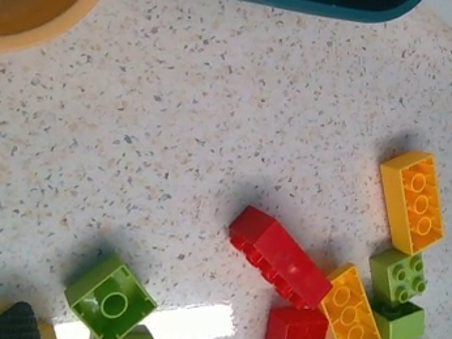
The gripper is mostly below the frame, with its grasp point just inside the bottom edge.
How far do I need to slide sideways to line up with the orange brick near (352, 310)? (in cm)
About 5.4 centimetres right.
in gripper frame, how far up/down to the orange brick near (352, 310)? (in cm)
Move the gripper 17.4 centimetres down.
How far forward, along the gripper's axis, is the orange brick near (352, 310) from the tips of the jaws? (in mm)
178 millimetres from the fingertips.
